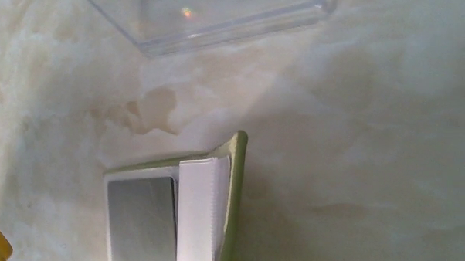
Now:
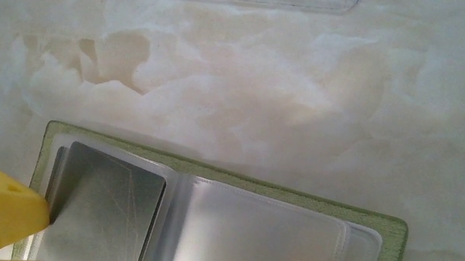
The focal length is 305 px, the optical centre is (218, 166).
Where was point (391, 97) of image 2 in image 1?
[381, 88]
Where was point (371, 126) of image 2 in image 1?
[369, 119]
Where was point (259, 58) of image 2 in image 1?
[259, 83]
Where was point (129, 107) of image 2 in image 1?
[169, 148]
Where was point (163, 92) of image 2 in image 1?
[191, 129]
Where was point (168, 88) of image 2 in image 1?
[194, 125]
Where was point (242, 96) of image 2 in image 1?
[251, 119]
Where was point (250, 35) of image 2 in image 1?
[248, 65]
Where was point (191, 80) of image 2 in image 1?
[210, 115]
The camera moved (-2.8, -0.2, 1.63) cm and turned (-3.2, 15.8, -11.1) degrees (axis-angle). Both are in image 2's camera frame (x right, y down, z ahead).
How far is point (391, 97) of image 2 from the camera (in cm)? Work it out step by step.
Match in image 1: (381, 88)
Lens distortion: small
Corrected for the turn = (381, 88) rotated by (3.2, -15.8, 11.1) degrees = (298, 101)
Parallax in x = 298 - 391 = -93 px
Pixels from centre = 298 - 218 = 80 px
Depth = (focal length * move right - pixels from centre * move ahead) / parallax = (305 * (-2.8) - 80 * 1.63) / (-93) = (-854 - 130.4) / (-93) = -984.4 / (-93) = 10.6 cm
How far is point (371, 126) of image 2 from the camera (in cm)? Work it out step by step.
Match in image 1: (369, 119)
Lens distortion: small
Corrected for the turn = (369, 119) rotated by (3.2, -15.8, 11.1) degrees = (283, 126)
Parallax in x = 283 - 371 = -88 px
Pixels from centre = 283 - 218 = 65 px
Depth = (focal length * move right - pixels from centre * move ahead) / parallax = (305 * (-2.8) - 65 * 1.63) / (-88) = (-854 - 105.95) / (-88) = -959.95 / (-88) = 10.9 cm
